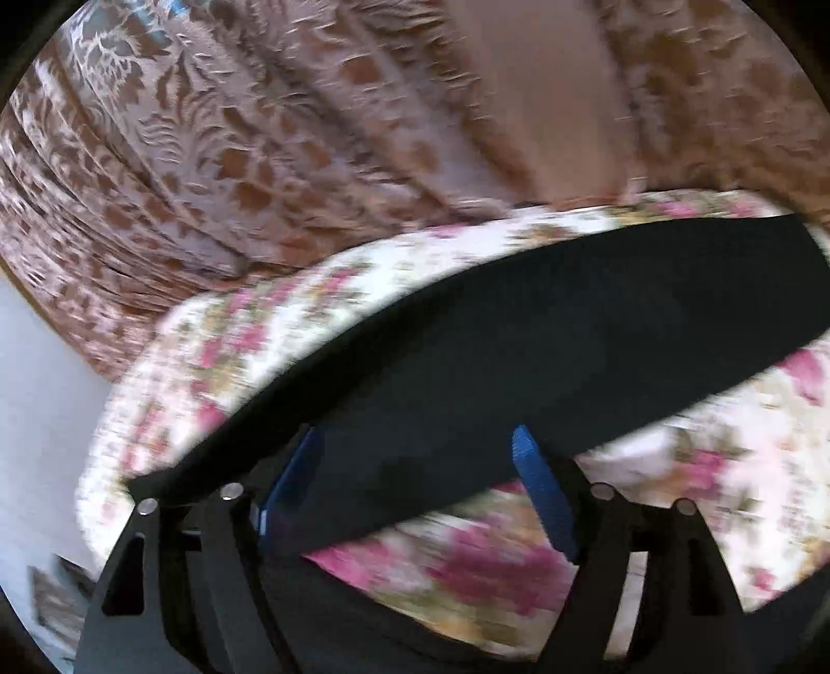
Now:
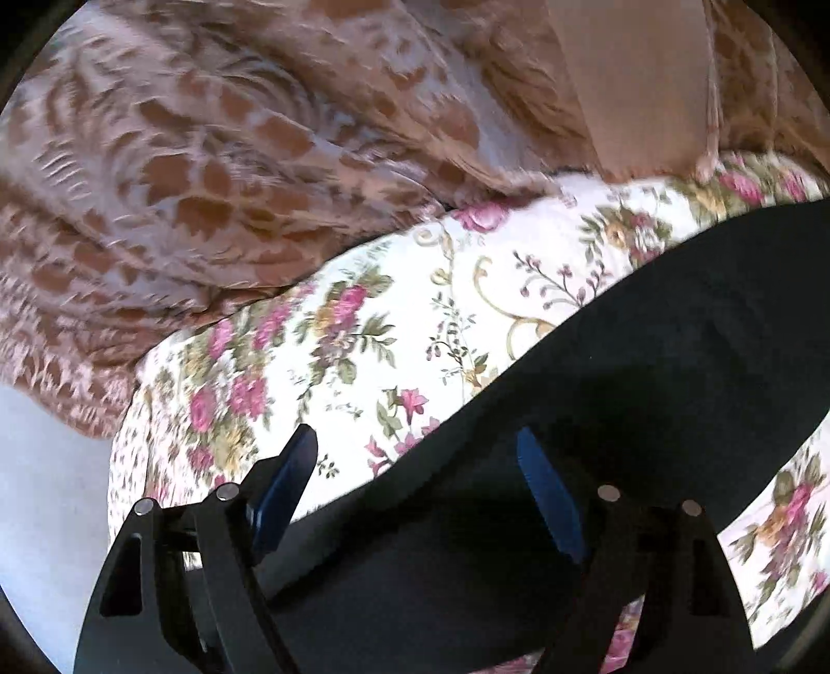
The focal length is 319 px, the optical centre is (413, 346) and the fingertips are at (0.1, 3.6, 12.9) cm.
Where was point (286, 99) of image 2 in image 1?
[322, 129]
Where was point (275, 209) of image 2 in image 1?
[302, 205]
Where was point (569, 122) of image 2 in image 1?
[520, 163]
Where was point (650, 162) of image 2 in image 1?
[583, 191]
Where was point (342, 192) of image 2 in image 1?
[352, 201]
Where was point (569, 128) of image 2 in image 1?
[521, 166]
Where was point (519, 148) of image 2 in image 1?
[483, 183]
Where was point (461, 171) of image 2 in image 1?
[435, 196]
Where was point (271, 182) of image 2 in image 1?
[302, 184]
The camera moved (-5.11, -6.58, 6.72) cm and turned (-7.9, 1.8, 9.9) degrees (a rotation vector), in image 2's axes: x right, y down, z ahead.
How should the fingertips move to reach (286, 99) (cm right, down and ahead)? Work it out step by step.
In image 1: (322, 129)
Lens distortion: too large to triangulate
Estimated depth ≈ 13.6 cm
Right of the camera ≈ -7.7 cm
Down from the camera ≈ -14.8 cm
From the fingertips = (right, down, depth) - fingertips = (-7.7, -14.8, 13.6) - (0.1, 3.6, 12.9) = (-7.8, -18.4, 0.7) cm
Between the fingers? no
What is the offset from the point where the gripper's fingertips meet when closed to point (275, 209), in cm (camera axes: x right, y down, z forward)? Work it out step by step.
In image 1: (302, 205)
Lens distortion: too large to triangulate
Estimated depth ≈ 22.1 cm
Right of the camera ≈ -11.1 cm
Down from the camera ≈ -11.0 cm
From the fingertips = (right, down, depth) - fingertips = (-11.1, -11.0, 22.1) - (0.1, 3.6, 12.9) = (-11.2, -14.6, 9.2) cm
Between the fingers? no
